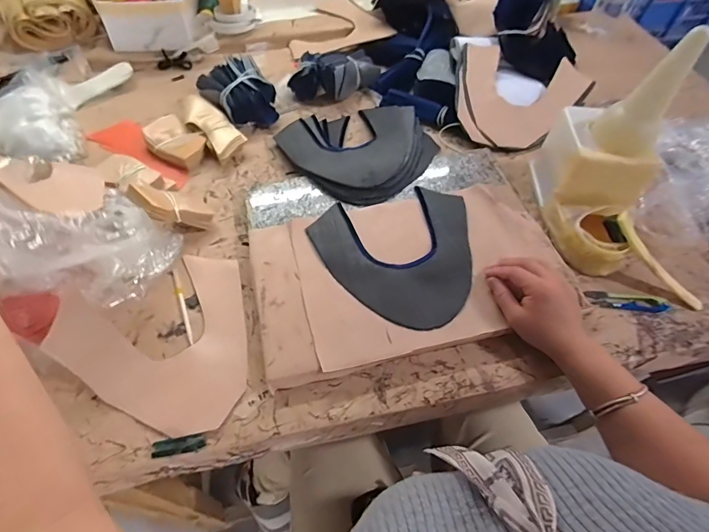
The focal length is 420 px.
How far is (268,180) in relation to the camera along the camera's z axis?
0.647 metres

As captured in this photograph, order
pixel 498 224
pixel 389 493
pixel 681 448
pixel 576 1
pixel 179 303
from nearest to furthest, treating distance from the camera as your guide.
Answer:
pixel 389 493, pixel 681 448, pixel 179 303, pixel 498 224, pixel 576 1

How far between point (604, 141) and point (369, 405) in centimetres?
44.4

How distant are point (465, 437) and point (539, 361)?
193 millimetres

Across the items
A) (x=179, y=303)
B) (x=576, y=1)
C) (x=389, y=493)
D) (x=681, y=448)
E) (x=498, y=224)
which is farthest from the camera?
(x=576, y=1)

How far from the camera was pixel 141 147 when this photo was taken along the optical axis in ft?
2.188

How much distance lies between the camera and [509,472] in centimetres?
32.1

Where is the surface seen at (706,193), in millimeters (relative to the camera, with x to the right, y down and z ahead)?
(474, -99, 590)

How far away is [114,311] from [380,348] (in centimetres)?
32.9

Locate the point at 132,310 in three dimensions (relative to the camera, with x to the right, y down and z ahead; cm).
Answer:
(-28.0, 5.5, 52.1)

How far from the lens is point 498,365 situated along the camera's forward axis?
20.22 inches

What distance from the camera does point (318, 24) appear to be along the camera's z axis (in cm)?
87.7

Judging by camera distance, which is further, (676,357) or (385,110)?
(385,110)

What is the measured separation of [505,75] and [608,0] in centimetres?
33.6

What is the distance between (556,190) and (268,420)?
47.7 cm

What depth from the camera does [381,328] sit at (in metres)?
0.505

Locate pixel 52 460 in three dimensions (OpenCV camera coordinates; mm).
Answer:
(-209, 134, 292)

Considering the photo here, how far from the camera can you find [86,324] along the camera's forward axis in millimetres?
454

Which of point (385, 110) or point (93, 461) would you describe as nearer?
point (93, 461)

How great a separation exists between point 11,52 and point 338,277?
0.804 meters

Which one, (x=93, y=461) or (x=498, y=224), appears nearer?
(x=93, y=461)

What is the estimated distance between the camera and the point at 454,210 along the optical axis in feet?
1.985

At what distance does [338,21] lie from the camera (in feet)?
2.875
